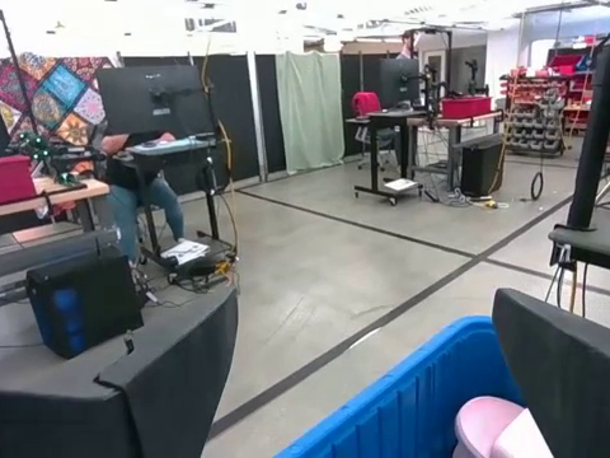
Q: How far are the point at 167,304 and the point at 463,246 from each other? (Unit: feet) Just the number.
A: 7
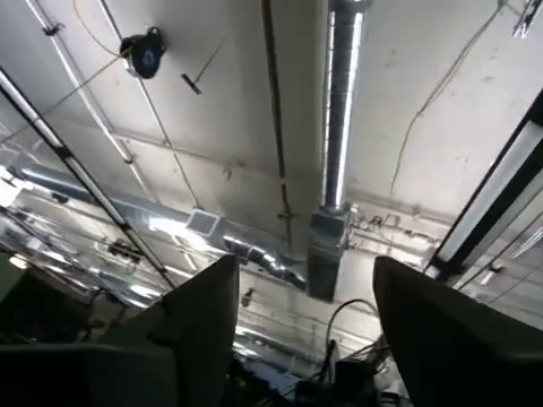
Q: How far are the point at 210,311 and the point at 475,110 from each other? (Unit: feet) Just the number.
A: 8
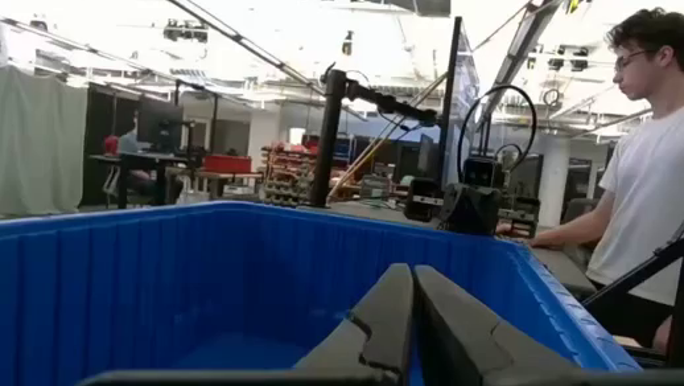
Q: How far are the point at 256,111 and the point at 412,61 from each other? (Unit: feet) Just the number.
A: 7
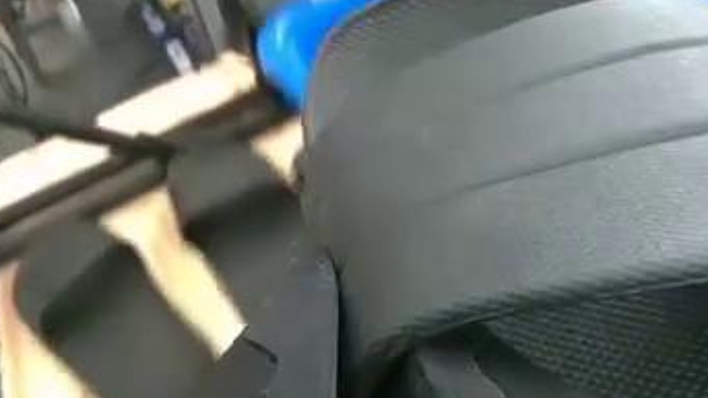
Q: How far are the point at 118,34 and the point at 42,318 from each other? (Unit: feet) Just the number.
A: 8
